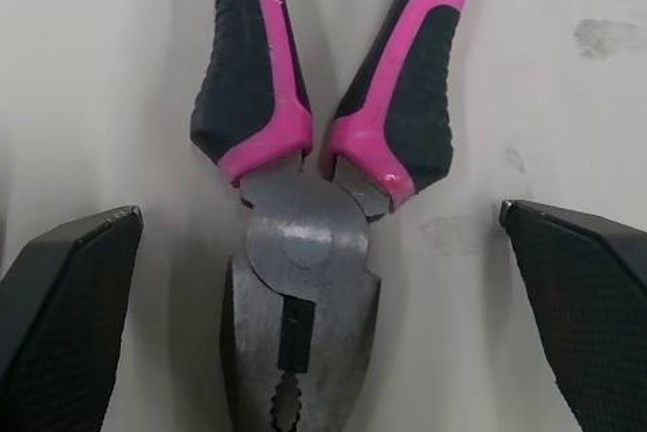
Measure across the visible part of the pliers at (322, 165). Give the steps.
Physical span ≈ 4.3 cm
Endpoints: (203, 151), (441, 179)
Apparent span = √((441 - 203)² + (179 - 151)²) = 240 px
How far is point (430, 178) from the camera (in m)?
0.094
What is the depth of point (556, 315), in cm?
8.4
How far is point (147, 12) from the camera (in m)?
0.122
